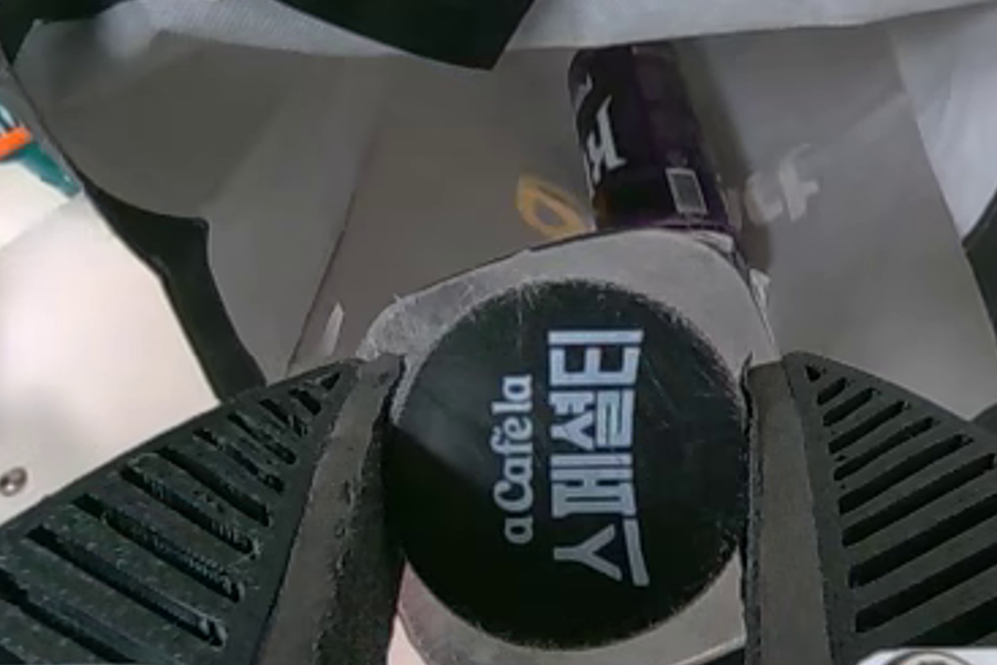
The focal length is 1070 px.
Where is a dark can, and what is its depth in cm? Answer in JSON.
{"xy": [653, 175], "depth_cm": 43.3}
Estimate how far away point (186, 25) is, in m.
0.254
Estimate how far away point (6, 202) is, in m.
0.799
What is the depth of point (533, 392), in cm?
10.8
